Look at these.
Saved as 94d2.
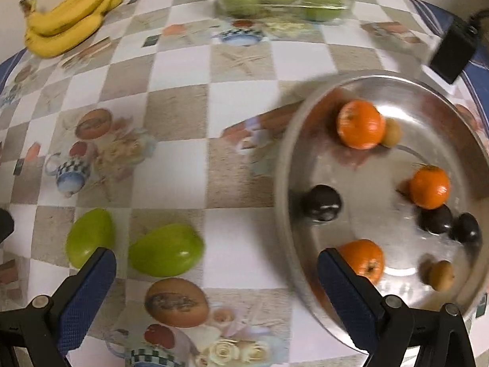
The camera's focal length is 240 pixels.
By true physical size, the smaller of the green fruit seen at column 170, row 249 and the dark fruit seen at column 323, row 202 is the dark fruit.
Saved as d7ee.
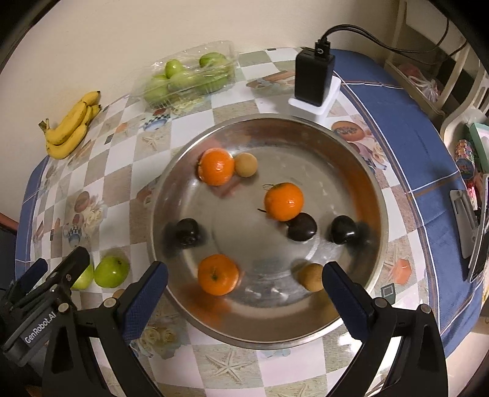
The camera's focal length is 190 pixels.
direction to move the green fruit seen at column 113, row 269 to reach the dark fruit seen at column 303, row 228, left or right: right
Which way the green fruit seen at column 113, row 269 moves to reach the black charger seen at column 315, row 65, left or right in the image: right.
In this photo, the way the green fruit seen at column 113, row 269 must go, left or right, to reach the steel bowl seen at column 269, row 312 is right.
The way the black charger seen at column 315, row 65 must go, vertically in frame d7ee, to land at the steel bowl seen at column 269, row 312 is down.
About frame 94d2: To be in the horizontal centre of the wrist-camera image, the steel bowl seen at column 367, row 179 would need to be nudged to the left.
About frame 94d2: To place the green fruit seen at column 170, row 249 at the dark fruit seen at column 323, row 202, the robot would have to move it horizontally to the right in the image.
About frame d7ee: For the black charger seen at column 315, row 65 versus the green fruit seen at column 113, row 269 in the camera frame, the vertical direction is up.
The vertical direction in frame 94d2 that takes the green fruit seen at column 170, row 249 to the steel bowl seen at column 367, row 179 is up.
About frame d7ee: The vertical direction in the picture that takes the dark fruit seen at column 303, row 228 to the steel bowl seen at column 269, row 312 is down.
